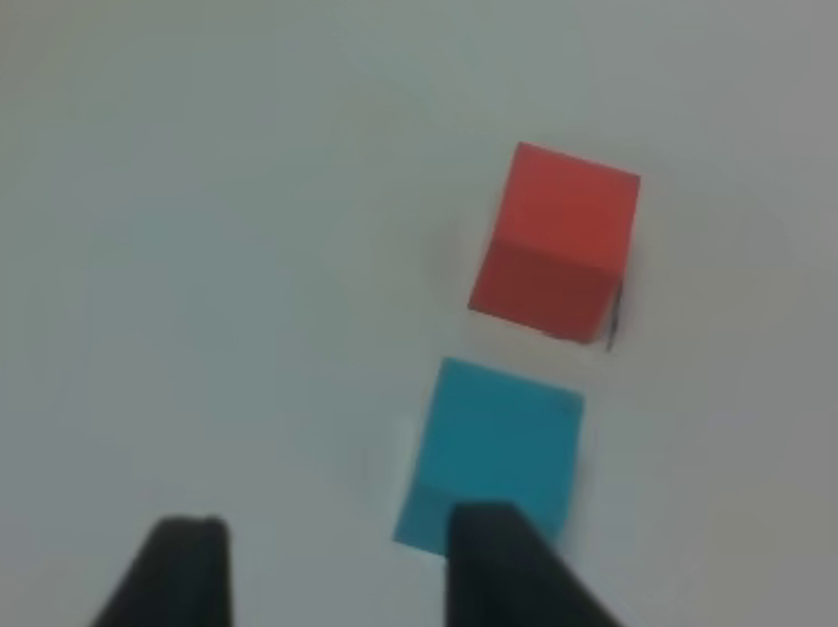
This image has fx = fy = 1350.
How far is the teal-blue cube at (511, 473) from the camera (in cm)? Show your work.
Actual span ≈ 4.1 cm
Opposite edges: (419, 448), (570, 490)
Span in the image = √((570 - 419)² + (490 - 448)²) = 157 px
Distance = focal length × actual span / span in the image = 1350 × 4.1 / 157 = 35.3 cm
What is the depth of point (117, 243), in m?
0.437
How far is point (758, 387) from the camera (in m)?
0.422
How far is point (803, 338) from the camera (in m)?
0.436
